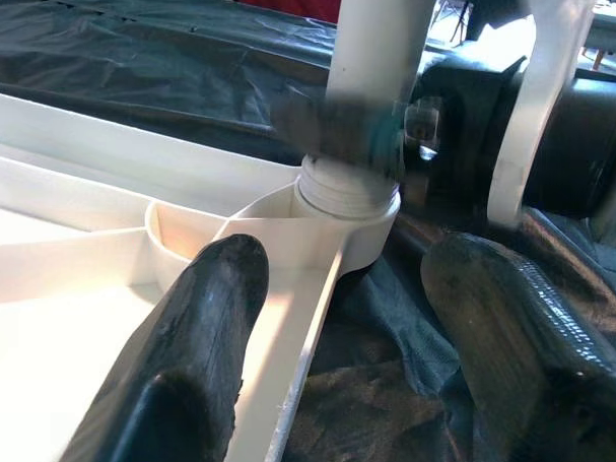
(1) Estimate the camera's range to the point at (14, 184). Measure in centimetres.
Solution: 19.9
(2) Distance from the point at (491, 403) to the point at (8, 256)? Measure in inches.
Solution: 6.7
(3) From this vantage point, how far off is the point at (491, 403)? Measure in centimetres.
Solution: 6.9
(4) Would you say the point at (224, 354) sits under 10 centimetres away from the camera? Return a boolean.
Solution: True
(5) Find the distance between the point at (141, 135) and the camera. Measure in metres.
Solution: 0.221
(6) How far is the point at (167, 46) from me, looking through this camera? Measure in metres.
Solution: 0.392
